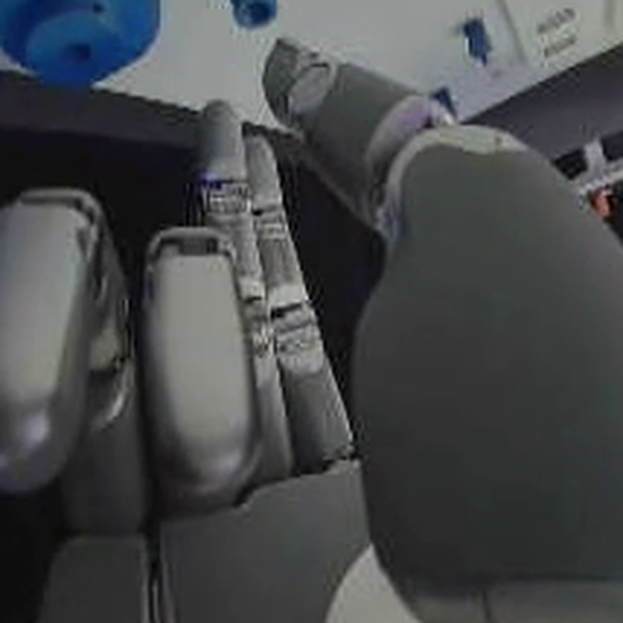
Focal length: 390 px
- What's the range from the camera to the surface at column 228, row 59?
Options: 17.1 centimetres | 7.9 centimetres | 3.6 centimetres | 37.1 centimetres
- 17.1 centimetres
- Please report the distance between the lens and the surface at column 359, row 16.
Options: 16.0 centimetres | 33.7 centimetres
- 16.0 centimetres
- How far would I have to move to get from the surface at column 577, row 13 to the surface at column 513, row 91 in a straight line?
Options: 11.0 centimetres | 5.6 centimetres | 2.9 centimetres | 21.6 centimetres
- 11.0 centimetres
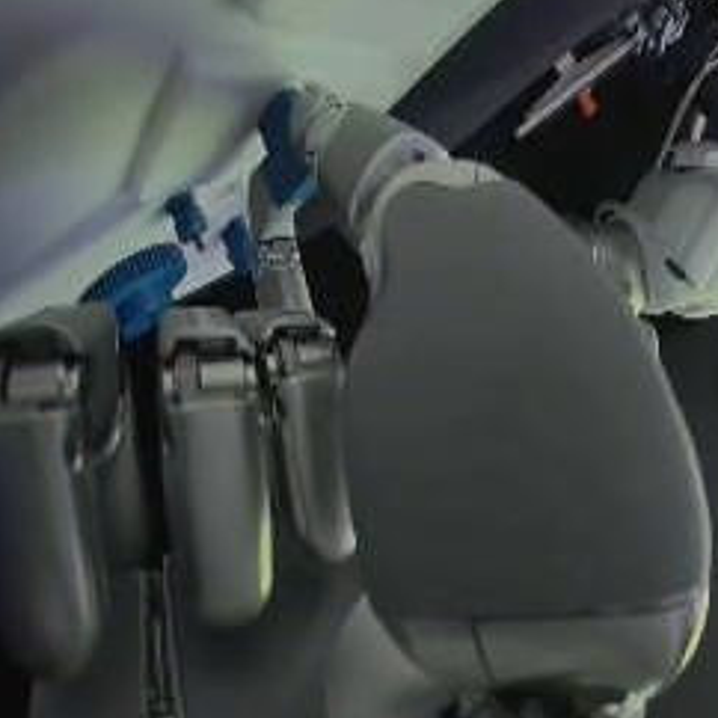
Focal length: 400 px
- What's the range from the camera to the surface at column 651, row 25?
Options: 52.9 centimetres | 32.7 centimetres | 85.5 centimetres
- 85.5 centimetres
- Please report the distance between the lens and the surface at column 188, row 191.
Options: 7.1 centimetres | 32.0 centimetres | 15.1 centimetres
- 15.1 centimetres
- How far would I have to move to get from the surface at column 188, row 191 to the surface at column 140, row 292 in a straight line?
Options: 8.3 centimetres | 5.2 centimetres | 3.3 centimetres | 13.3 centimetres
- 5.2 centimetres
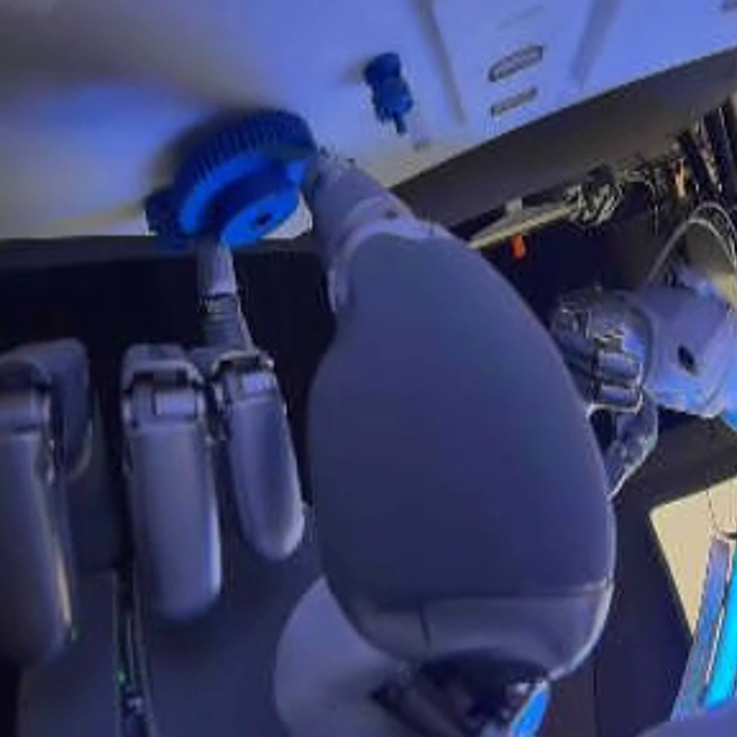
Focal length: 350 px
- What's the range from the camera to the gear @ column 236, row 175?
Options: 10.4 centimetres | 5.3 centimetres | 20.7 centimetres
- 10.4 centimetres
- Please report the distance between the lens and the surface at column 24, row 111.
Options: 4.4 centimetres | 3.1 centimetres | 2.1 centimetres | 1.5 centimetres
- 4.4 centimetres
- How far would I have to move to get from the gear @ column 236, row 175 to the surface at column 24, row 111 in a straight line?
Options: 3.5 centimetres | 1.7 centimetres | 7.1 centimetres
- 7.1 centimetres
